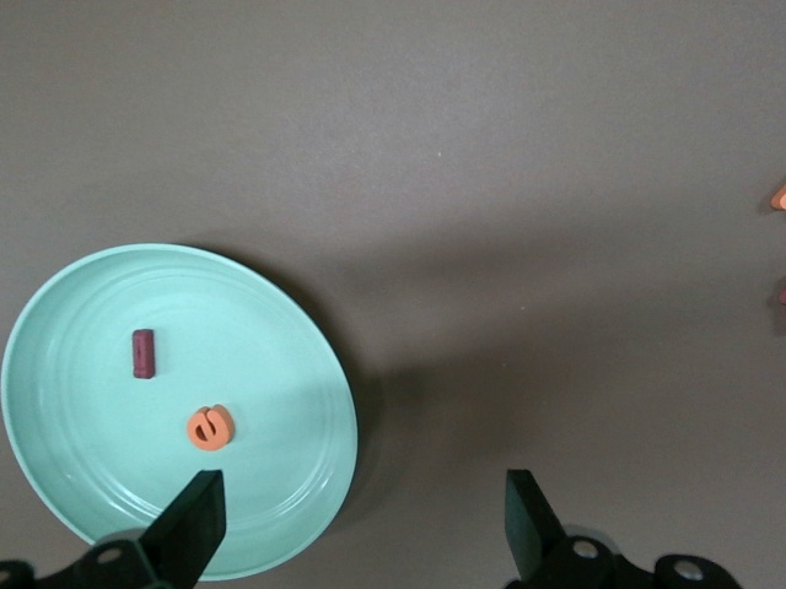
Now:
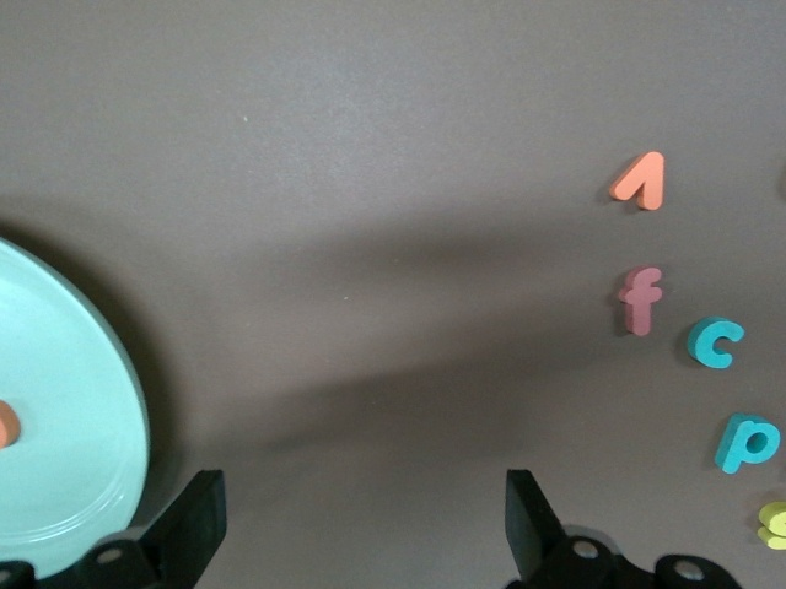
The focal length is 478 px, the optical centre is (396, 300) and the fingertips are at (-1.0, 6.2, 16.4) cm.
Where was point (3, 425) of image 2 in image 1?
[222, 427]
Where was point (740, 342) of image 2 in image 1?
out of view
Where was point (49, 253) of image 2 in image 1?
[263, 273]
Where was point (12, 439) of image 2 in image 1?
[228, 439]
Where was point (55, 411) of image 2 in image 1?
[263, 413]
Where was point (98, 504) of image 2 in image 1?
[300, 493]
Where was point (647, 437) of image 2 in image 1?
out of view
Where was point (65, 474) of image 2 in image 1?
[270, 468]
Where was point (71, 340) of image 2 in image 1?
[281, 351]
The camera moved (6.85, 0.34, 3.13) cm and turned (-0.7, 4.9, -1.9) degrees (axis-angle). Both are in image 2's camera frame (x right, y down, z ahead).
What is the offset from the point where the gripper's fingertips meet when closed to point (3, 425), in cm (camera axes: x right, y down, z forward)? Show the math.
In image 1: (222, 427)
Lens distortion: small
Without the rotation = (222, 427) rotated by (0.7, -4.9, 1.9) degrees = (171, 419)
Shift in x = 171 - 3 = 168 px
Pixels from centre = 171 - 396 = -225 px
Depth = (focal length × move right - pixels from centre × move ahead) / shift = (478 × 6.85 - (-225) × 3.13) / 168 = (3274.3 - (-704.25)) / 168 = 3978.55 / 168 = 23.7 cm
Right of the camera ≈ -19.8 cm
Down from the camera ≈ 6.3 cm
From the fingertips = (right, down, depth) - fingertips = (-19.8, 6.3, 23.7) - (-1.0, 6.2, 16.4) = (-18.8, 0.1, 7.3) cm
Would the fingertips close on that exact spot? no
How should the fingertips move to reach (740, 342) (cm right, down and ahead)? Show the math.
In image 1: out of view, so can't triangulate
Depth ≈ 23.5 cm
Right of the camera ≈ 17.1 cm
Down from the camera ≈ 2.1 cm
From the fingertips = (right, down, depth) - fingertips = (17.1, 2.1, 23.5) - (-1.0, 6.2, 16.4) = (18.1, -4.1, 7.1) cm
Would the fingertips close on that exact spot? no
